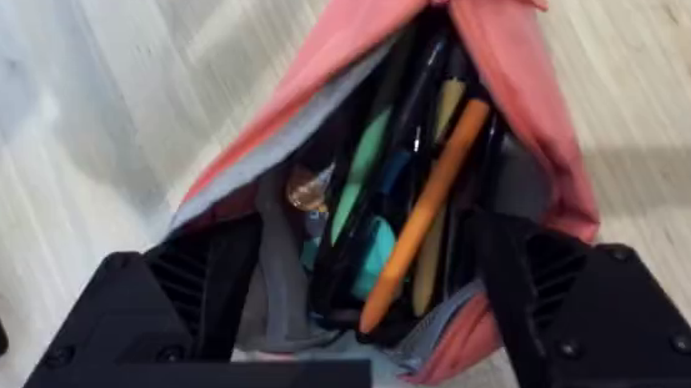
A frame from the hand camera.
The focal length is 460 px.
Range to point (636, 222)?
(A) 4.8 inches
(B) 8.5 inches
B
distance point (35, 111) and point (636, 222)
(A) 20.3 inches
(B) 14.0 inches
B
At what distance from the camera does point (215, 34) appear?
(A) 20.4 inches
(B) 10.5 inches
B
